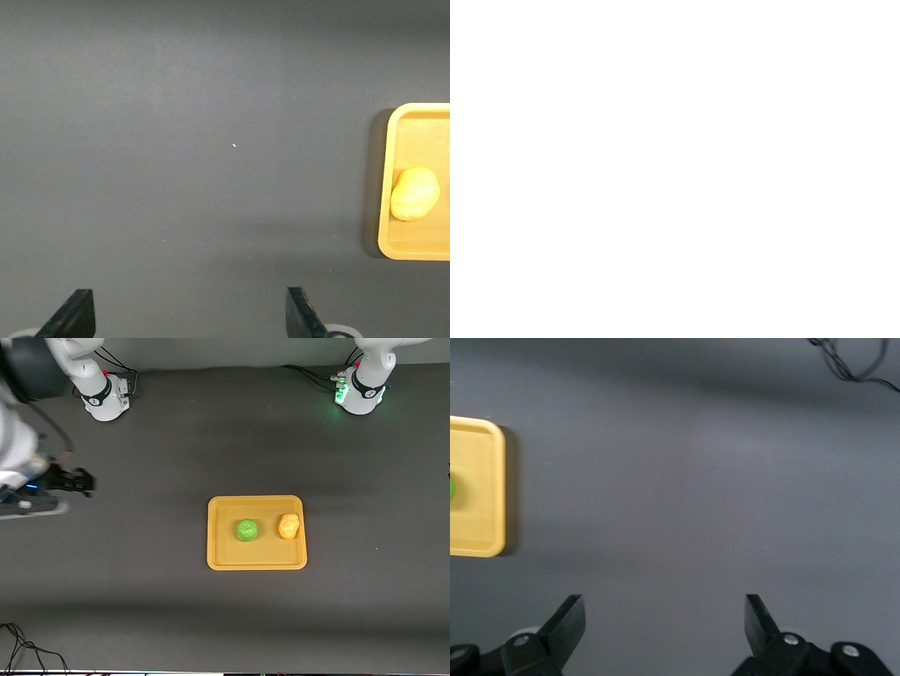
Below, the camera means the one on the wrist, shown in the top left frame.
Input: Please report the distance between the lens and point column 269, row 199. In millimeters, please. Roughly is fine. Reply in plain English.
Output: Point column 269, row 199 sits 588 mm from the camera.
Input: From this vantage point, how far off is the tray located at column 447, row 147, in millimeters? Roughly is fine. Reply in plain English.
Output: The tray located at column 447, row 147 appears at a camera distance of 574 mm.
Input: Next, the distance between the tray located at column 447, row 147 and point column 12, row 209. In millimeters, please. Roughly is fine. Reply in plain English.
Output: The distance of the tray located at column 447, row 147 from point column 12, row 209 is about 782 mm.
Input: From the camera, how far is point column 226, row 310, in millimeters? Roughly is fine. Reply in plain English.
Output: The camera depth at point column 226, row 310 is 609 mm.
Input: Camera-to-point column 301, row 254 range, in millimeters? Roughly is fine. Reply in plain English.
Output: The distance from the camera to point column 301, row 254 is 597 mm.
